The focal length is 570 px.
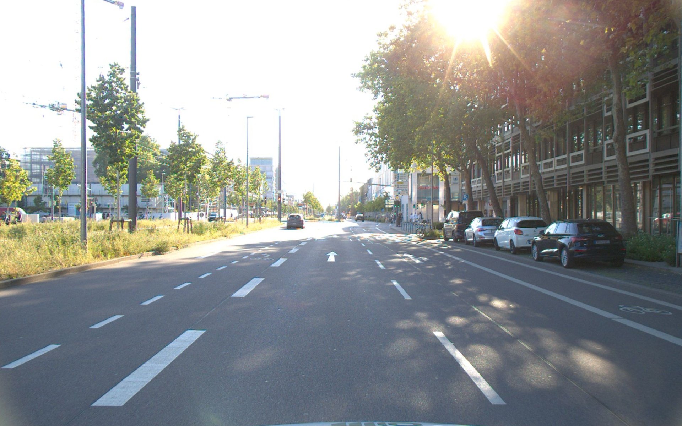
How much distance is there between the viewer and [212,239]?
28.5m

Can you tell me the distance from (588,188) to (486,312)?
32944mm

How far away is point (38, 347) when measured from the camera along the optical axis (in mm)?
6253

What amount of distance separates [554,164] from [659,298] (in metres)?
32.1

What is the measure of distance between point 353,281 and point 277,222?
53.8 metres

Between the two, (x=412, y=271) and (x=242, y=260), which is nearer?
(x=412, y=271)

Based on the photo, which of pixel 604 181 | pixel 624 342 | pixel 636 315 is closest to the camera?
pixel 624 342

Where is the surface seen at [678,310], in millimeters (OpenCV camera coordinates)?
(5639, 1639, 9743)

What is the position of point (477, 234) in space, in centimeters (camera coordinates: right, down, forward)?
(666, 122, 2918)

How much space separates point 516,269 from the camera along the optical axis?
54.4ft

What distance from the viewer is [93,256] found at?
604 inches

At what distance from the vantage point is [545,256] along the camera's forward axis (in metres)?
21.2

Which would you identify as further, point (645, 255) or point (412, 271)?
point (645, 255)

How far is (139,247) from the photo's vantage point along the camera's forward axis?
720 inches

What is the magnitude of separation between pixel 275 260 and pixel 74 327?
11032mm

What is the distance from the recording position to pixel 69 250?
49.0 feet

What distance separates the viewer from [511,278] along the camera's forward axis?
1414 centimetres

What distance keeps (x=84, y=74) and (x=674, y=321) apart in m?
15.1

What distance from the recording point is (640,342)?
7.08m

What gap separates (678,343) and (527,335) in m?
1.80

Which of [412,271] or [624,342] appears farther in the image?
[412,271]

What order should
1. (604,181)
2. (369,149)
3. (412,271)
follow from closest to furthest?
1. (412,271)
2. (604,181)
3. (369,149)

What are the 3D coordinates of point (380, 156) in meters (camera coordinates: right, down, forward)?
(3.03, -4.47, 51.03)
